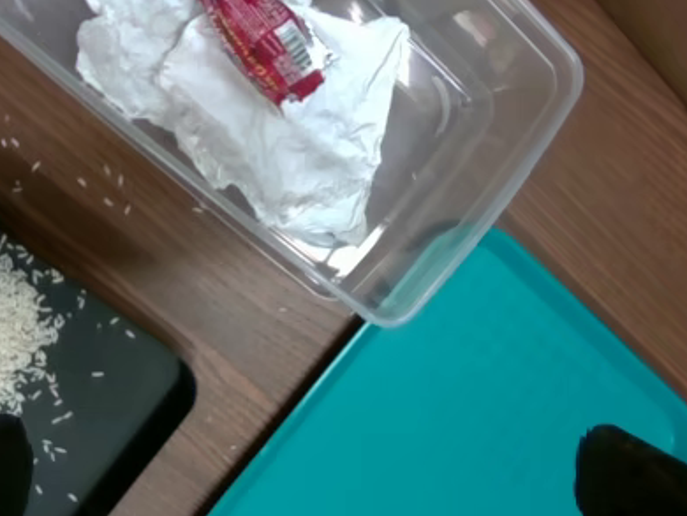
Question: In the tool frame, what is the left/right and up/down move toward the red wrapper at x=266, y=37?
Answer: The gripper should go 2.4 cm left and 3.3 cm up.

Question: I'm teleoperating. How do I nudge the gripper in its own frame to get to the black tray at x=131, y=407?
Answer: Measured from the fingertips in the tool frame, the black tray at x=131, y=407 lies 11.5 cm left, 18.9 cm down and 21.8 cm forward.

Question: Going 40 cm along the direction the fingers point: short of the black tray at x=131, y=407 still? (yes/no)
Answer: no

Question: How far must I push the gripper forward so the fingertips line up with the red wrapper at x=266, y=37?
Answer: 29.0 cm from the fingertips.

